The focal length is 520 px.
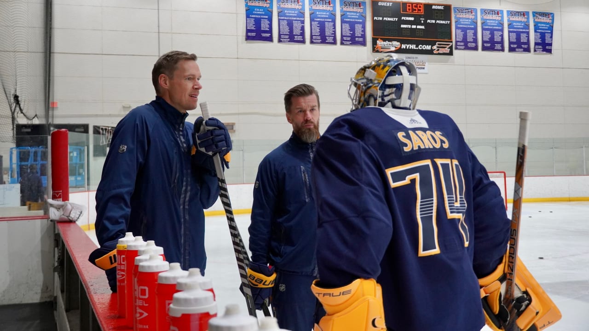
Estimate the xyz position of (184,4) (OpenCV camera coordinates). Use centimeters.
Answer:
(-250, -366, 1185)

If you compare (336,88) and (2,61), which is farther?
(336,88)

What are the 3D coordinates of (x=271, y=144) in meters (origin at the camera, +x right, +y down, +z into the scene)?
(-0.52, -0.48, 11.85)

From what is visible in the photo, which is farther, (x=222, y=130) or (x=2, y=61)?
(x=2, y=61)

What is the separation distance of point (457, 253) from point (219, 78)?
11079 millimetres

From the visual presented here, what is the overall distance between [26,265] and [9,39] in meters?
3.01

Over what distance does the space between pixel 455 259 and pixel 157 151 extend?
3.51 feet

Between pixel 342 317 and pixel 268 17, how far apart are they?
1166 cm

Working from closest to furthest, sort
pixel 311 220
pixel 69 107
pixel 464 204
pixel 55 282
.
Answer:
1. pixel 464 204
2. pixel 311 220
3. pixel 55 282
4. pixel 69 107

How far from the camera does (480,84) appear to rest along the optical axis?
1373 centimetres

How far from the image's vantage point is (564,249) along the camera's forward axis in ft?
20.7

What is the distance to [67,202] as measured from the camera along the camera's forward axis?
403 cm

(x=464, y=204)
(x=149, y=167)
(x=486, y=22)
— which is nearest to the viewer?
(x=464, y=204)

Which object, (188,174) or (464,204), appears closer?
(464,204)

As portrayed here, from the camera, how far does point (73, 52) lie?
11.0 m

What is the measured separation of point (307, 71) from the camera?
12.5 m

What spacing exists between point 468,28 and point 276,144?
5.92m

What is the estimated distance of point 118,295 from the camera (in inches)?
45.8

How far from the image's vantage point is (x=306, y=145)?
2.46 metres

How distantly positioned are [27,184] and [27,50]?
6.64ft

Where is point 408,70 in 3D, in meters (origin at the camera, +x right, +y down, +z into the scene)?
(0.32, -0.27, 1.46)

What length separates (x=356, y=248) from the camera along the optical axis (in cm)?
113

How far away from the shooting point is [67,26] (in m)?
10.9
